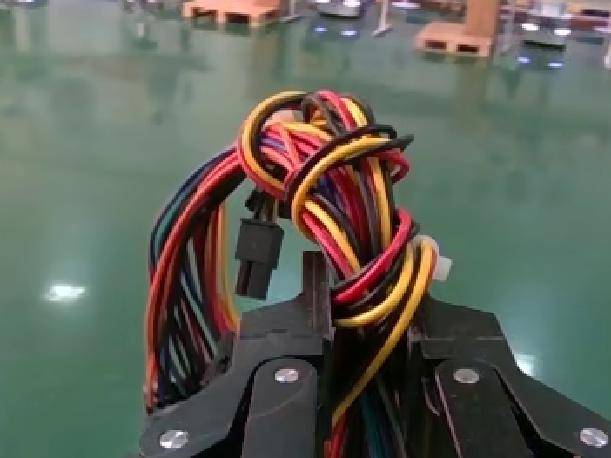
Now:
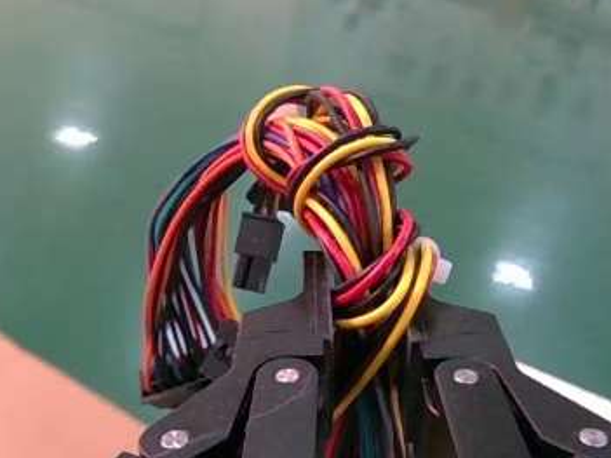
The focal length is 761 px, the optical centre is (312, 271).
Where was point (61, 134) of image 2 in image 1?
[54, 295]
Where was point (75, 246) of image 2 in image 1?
[77, 400]
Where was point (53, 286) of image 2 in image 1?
[59, 442]
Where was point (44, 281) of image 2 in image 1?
[50, 438]
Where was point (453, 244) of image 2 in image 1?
hidden
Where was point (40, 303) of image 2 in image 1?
out of view
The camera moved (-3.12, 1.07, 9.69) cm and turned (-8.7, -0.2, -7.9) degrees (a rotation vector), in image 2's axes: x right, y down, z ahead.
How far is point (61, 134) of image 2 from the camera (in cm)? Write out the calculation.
Same point in image 1: (54, 295)
Lens distortion: small
With the camera's turn undone = (54, 295) rotated by (8.7, 0.2, 7.9) degrees = (61, 143)
Parallax in y = 143 - 134 = 9 px, too small to triangulate
Depth by eye ~ 227.9 cm
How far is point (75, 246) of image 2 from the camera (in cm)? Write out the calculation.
Same point in image 1: (77, 400)
Lens distortion: small
With the camera's turn undone = (77, 400) rotated by (8.7, 0.2, 7.9) degrees = (75, 251)
Parallax in y = 251 - 246 = 5 px, too small to triangulate
Depth by eye ~ 189.4 cm
